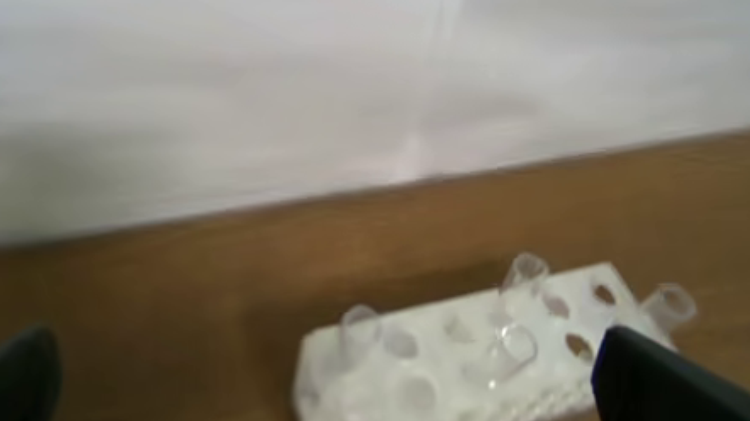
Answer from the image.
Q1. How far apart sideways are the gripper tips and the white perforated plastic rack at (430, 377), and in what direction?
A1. Close to 4.5 cm right.

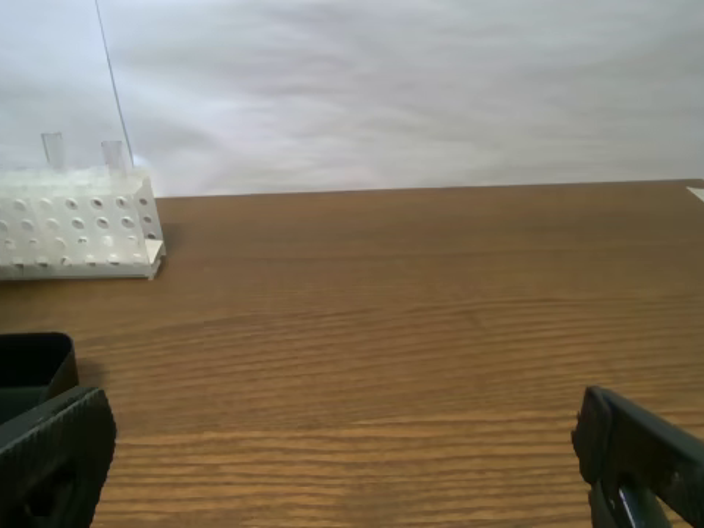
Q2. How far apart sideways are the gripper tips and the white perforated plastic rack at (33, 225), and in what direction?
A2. Close to 29.6 cm left.

